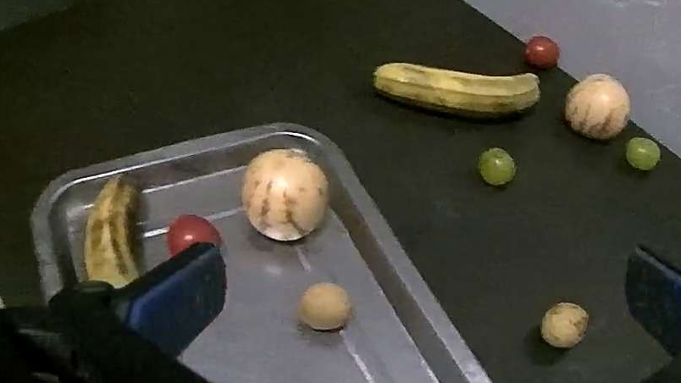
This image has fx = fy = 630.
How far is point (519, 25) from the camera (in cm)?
58.2
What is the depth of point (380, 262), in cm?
35.9
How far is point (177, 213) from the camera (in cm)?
36.3
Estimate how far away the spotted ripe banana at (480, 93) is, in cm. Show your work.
True size ≈ 12.8 cm
Endpoints: (373, 85), (539, 98)
Size in the image = sqrt((539 - 373)^2 + (98 - 85)^2) = 167 px
Depth = focal length * true size / size in the image = 630 * 12.8 / 167 = 48.3 cm
